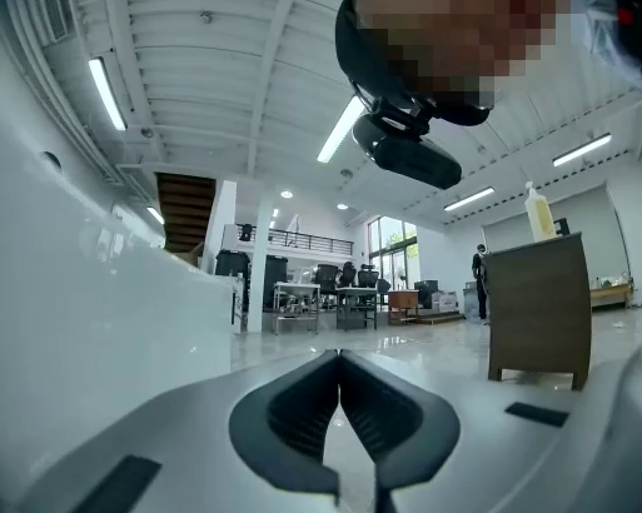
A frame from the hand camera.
I'd like to know how much farther the point at column 268, row 195 is than the point at column 309, row 80 from where the camera is. Measure in feet. Round it. Digits only.
5
i need the depth for the point at column 263, row 153
Measure in feet. Round it. Digits only.
10
Order the point at column 323, row 229 and the point at column 338, row 338 by distance to the camera: which is closest?
point at column 338, row 338
Depth estimate for the point at column 252, row 169, please. Measure in feet. Round it. Digits only.
10
Depth of the point at column 285, row 138 from the viewer? Measure in feet. Round it. Digits only.
9
I want to know how far the point at column 268, row 195 is from the point at column 338, row 338. Measure in feet. Round it. Digits only.
9
how far the point at column 252, row 169 from the point at column 309, row 80
Measure in feet. Round it. Digits only.
6
Let me check the distance from the point at column 323, row 229 to the point at column 263, row 153. Measure in feet. Round it. Digits only.
13
